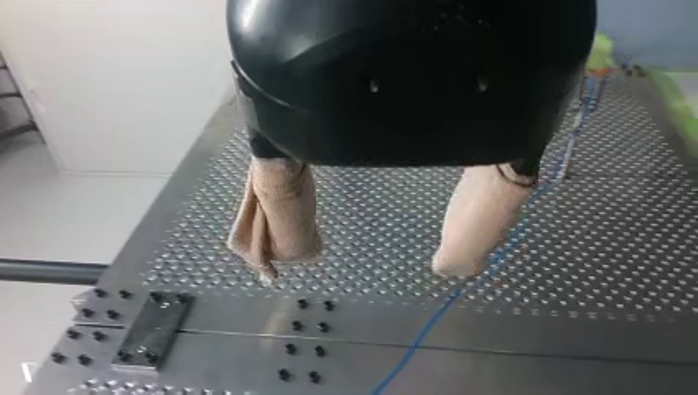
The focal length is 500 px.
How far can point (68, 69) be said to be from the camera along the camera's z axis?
1682 mm

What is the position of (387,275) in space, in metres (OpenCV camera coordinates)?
(0.040, 0.076, 0.605)

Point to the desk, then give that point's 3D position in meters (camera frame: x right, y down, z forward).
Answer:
[626, 247], at (0.336, 0.043, 0.622)

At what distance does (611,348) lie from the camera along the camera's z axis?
0.513 metres

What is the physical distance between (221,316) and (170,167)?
1477mm

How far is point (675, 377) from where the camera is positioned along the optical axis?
48.4 centimetres

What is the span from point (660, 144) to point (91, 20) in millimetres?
1577

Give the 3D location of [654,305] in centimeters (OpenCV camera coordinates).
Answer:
(33.0, 10.2, 55.3)

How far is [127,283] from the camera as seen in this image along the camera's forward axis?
611 millimetres

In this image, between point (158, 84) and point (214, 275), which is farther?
point (158, 84)

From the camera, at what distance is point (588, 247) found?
2.050ft

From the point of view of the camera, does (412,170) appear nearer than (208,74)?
Yes

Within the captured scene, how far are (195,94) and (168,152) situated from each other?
0.293 m

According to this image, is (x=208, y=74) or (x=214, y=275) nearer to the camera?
(x=214, y=275)

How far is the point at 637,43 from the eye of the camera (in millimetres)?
1109

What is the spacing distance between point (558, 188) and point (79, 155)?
180.5 centimetres

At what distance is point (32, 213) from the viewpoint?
5.881 ft

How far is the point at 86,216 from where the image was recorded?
5.810ft
